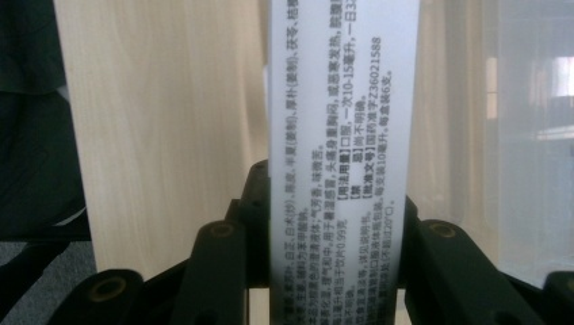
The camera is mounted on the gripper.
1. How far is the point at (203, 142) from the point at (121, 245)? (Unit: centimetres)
13.0 cm
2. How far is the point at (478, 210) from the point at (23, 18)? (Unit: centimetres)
54.4 cm
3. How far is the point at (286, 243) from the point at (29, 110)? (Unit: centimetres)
38.9 cm
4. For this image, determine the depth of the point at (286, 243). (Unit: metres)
0.070 m
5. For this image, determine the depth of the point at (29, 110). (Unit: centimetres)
32.3 cm
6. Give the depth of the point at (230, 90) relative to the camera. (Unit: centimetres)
28.5 cm
